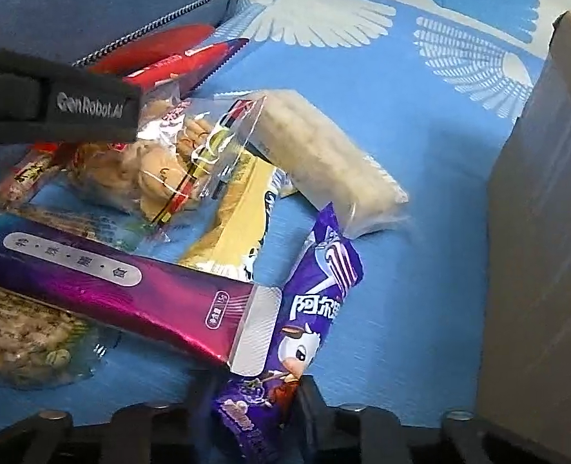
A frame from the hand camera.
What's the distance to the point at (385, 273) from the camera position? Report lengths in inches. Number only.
9.2

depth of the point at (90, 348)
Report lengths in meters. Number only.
0.165

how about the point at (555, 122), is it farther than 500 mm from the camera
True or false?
False

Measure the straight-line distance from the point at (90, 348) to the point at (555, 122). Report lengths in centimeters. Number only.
22.4

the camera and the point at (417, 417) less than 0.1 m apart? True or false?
False

